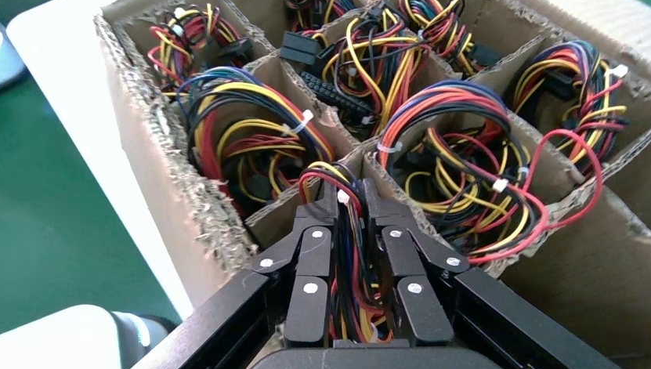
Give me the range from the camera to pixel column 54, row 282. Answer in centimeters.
About 107.5cm
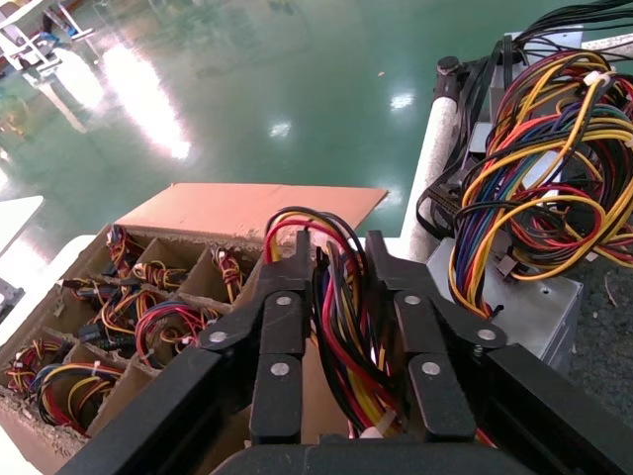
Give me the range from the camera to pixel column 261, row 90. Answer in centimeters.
About 298.2cm
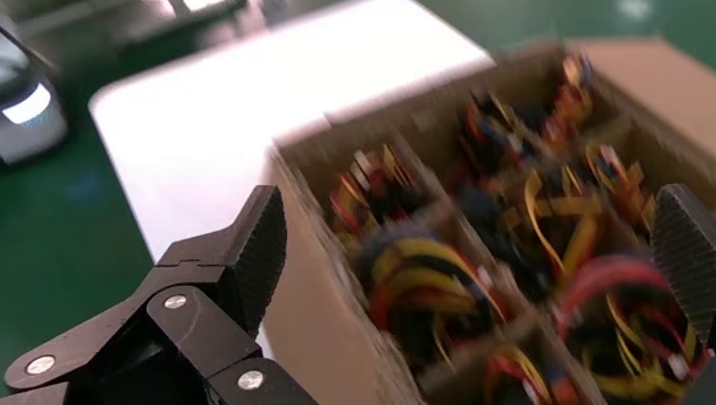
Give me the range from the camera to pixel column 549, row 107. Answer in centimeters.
About 48.5cm
